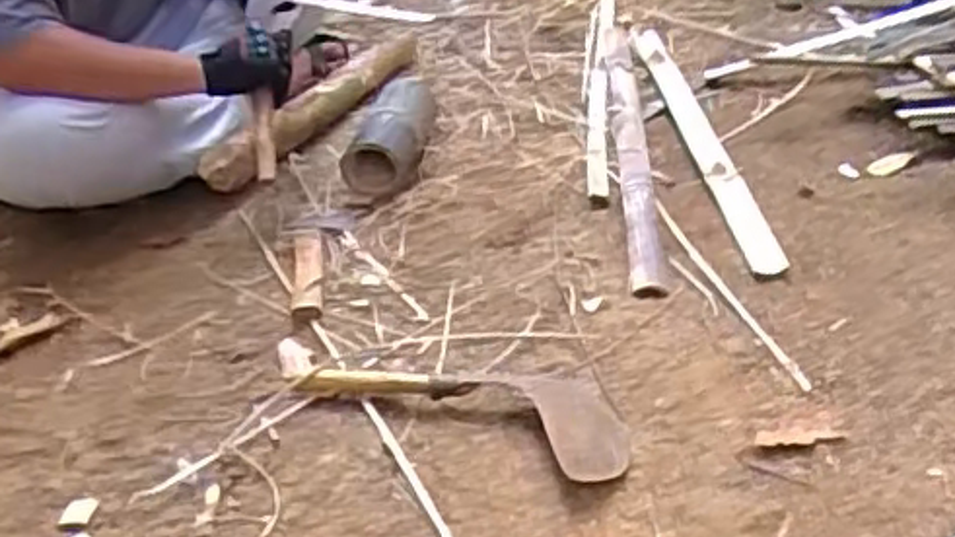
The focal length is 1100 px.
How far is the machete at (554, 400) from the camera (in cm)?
116.3
